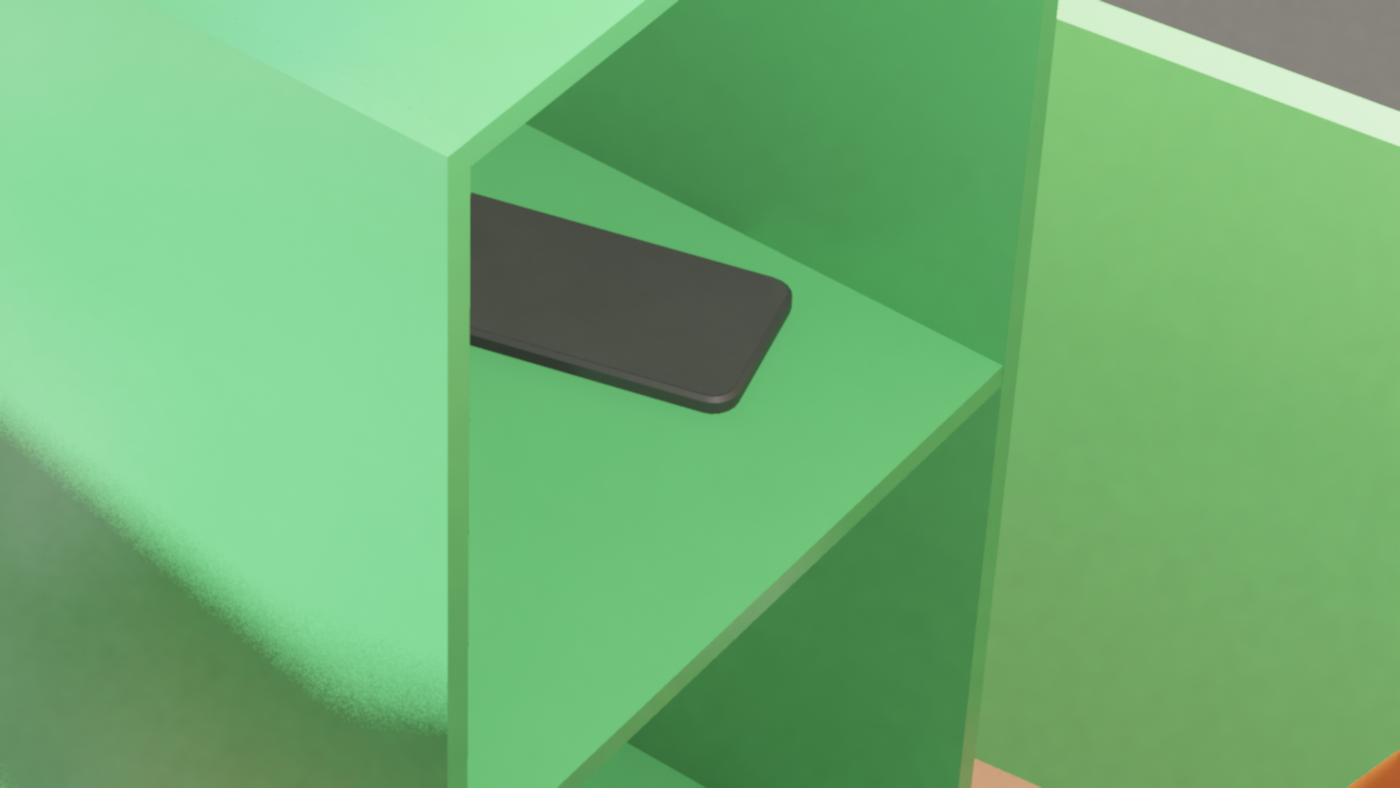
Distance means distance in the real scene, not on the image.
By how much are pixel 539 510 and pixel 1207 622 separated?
2.033ft

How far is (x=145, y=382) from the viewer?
1.37m

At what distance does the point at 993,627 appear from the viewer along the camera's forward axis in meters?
2.17

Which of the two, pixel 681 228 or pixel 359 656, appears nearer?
pixel 359 656

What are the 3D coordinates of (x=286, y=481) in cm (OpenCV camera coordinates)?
(-11.9, 2.5, 135.2)

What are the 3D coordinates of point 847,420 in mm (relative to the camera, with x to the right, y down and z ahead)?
(50, 9, 1581)

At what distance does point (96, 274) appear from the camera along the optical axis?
1.35 meters

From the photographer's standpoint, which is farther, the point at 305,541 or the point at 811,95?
the point at 811,95

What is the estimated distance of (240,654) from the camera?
141.8 centimetres

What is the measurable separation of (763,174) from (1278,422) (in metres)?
0.44

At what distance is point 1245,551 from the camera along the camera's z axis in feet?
6.74

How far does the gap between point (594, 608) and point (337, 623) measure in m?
0.15

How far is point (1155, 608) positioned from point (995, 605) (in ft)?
0.28

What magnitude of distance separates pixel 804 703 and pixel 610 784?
10.8cm

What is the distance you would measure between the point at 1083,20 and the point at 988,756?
43.9cm

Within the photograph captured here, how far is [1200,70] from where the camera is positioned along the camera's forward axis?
6.256 ft

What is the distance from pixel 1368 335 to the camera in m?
1.94

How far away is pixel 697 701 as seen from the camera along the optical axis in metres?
1.82

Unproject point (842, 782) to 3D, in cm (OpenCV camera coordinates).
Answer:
(5.4, 14.8, 179.0)

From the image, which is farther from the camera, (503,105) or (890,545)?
(890,545)

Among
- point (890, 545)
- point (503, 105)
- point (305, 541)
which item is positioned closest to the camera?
point (503, 105)

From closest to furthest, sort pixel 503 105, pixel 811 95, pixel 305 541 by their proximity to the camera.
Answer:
pixel 503 105 < pixel 305 541 < pixel 811 95

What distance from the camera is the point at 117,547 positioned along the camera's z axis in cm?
142.8
